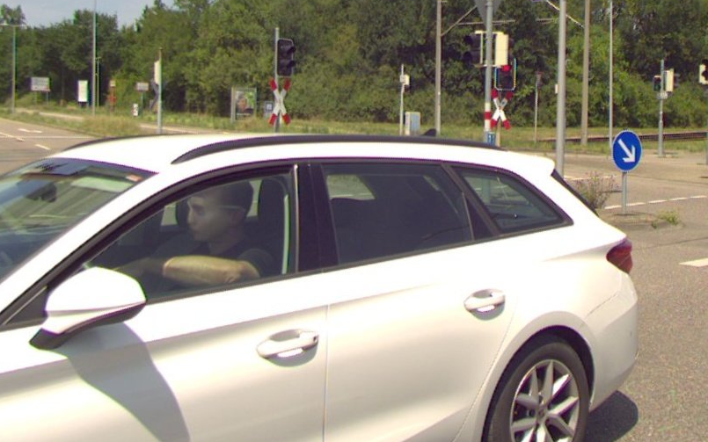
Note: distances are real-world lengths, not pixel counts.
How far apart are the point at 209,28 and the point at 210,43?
200cm

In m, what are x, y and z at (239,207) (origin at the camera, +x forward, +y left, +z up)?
(3.37, 0.44, 0.05)

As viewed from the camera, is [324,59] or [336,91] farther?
[324,59]

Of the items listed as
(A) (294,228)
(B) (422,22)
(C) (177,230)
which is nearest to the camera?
(C) (177,230)

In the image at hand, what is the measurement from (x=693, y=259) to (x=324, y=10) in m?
66.9

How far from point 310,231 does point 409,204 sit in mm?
701

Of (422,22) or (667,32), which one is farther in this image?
(667,32)

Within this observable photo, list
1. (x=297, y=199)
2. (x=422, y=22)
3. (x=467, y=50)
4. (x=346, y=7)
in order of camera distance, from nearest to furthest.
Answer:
1. (x=297, y=199)
2. (x=467, y=50)
3. (x=422, y=22)
4. (x=346, y=7)

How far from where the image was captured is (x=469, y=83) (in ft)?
191

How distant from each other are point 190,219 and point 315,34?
62740 millimetres

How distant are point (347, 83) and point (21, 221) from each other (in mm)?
54701

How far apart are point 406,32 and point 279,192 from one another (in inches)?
2199

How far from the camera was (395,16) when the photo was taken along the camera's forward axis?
59.4m

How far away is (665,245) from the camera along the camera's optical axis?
10458 mm

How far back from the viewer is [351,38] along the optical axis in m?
65.3

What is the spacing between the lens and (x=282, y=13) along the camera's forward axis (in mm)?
64903

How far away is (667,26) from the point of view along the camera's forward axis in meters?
71.3

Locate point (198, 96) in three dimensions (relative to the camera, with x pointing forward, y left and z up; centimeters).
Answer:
(7506, 1343, 1042)

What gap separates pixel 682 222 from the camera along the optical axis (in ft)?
41.8

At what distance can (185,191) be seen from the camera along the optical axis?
2779 millimetres

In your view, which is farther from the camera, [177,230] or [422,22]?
[422,22]

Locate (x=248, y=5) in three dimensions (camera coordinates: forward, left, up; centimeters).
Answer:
(7436, 914, 1797)

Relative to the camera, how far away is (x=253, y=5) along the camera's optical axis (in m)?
73.7
